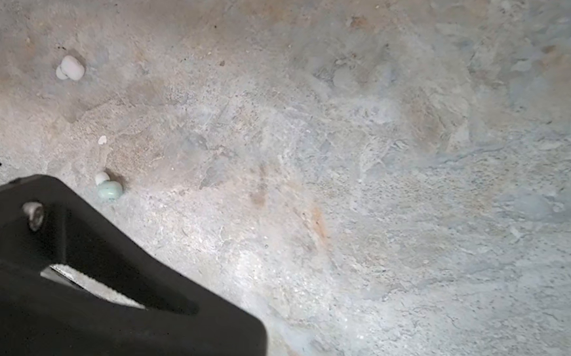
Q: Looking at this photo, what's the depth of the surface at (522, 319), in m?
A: 0.311 metres
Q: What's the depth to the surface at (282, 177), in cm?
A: 32.4 centimetres
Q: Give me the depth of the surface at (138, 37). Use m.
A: 0.328 metres
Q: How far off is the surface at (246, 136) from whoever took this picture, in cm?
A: 32.4 centimetres
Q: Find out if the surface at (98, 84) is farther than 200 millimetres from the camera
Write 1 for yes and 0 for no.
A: 1
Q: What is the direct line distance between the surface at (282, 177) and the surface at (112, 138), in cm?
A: 14.2 centimetres
